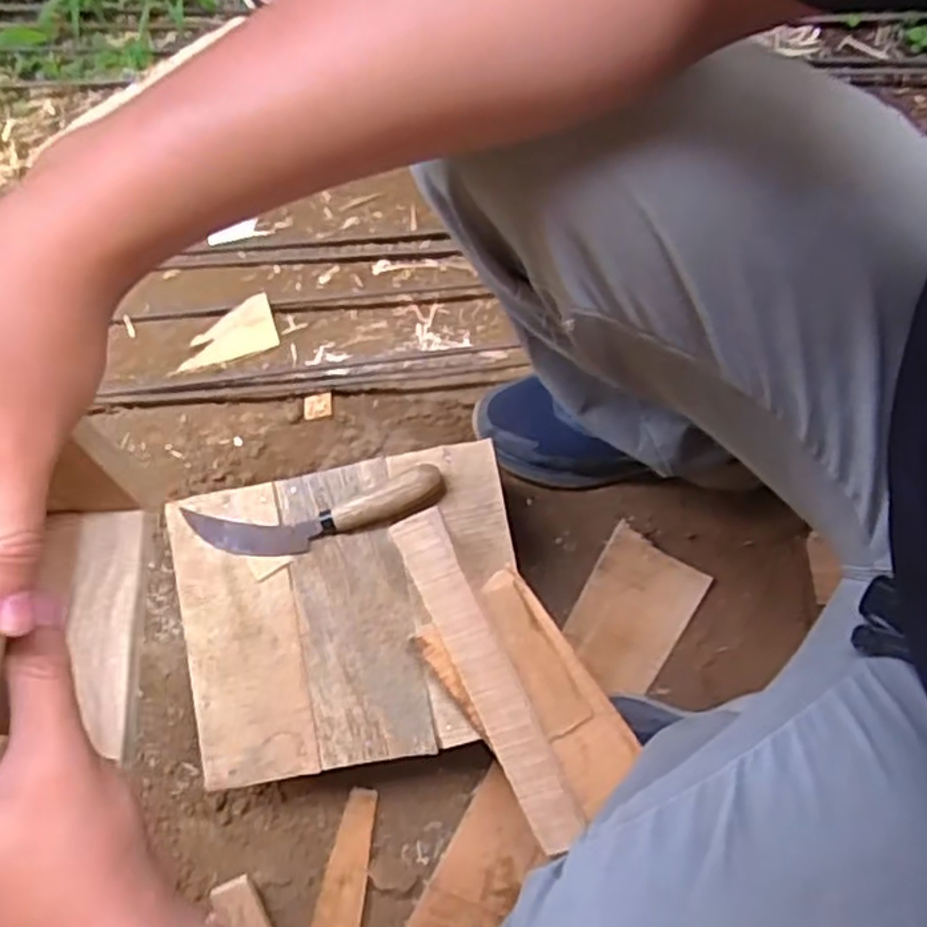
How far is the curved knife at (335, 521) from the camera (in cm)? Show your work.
Opposite edges: (190, 529), (445, 484)
Real size parallel to the image plane ~ 20.9 cm
Apparent size = sqrt((445 - 190)**2 + (529 - 484)**2) = 259 px
Focal length ~ 810 px
Depth = focal length * real size / apparent size = 810 * 20.9 / 259 = 65.4 cm
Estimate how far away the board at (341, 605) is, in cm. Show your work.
Opposite edges: (179, 618), (516, 561)
Real size parallel to the image plane ~ 27.6 cm
Apparent size = sqrt((516 - 179)**2 + (618 - 561)**2) = 342 px
Depth = focal length * real size / apparent size = 810 * 27.6 / 342 = 65.4 cm
